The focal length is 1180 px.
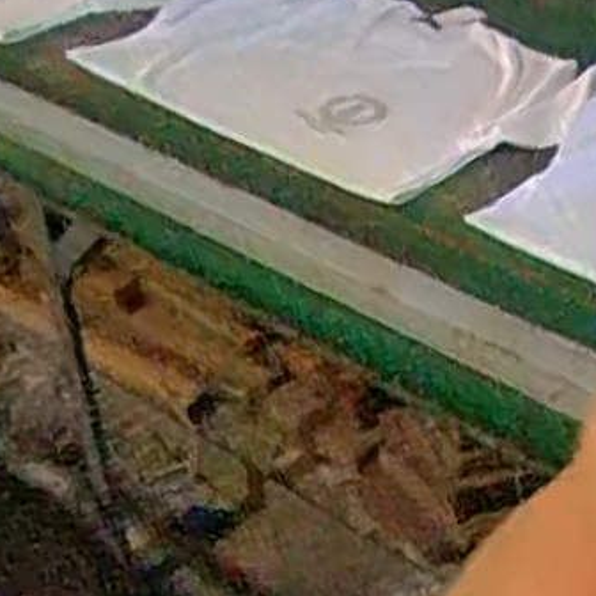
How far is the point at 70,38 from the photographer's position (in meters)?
1.422

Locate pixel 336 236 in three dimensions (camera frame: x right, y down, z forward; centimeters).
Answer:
(3.6, -5.6, 107.6)

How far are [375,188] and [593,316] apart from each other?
0.300 m

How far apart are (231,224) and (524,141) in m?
0.330

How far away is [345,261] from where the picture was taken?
1.042 m

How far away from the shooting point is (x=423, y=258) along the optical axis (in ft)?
3.433

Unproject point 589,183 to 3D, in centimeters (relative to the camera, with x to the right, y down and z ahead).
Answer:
(27.9, -11.0, 110.3)

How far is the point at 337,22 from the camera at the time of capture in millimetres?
1453

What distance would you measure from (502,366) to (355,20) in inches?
26.65

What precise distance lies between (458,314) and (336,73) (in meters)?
0.482

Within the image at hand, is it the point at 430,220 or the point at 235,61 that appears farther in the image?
the point at 235,61

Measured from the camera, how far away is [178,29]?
1.436m

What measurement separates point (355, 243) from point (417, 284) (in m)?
0.090

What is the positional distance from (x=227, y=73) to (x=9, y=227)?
142.5 cm

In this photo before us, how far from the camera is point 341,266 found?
1034 mm

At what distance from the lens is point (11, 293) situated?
8.581 ft

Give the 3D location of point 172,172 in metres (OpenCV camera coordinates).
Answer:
(-0.118, -0.120, 1.150)

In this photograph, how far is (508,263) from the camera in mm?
1023

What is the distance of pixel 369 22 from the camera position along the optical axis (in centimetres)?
145.1
